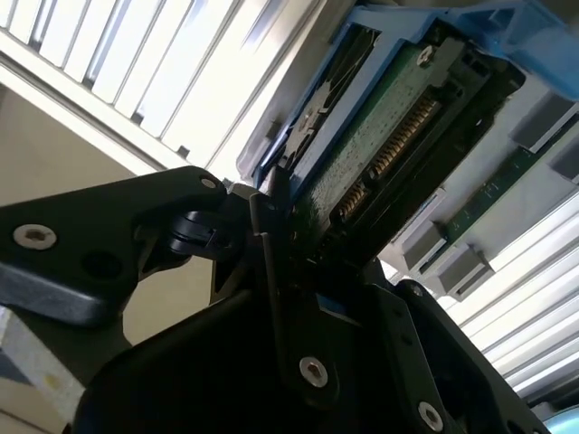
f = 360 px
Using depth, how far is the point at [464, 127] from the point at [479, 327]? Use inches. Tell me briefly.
Going straight from the point at [464, 127] to the point at [479, 327] covers 11.2 inches.
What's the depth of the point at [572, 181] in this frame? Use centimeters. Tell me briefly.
Along the camera's viewing axis, the point at [572, 181] is 22.1 centimeters out.
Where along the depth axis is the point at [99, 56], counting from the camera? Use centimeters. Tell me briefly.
In this image, the depth of the point at [99, 56] is roughly 25.0 centimeters.
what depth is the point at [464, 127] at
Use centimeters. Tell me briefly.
The camera sees the point at [464, 127] at a depth of 8.9 centimeters.
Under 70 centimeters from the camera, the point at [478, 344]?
yes
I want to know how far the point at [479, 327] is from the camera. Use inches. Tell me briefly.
From the viewpoint of this photo, the point at [479, 327] is 12.4 inches away.
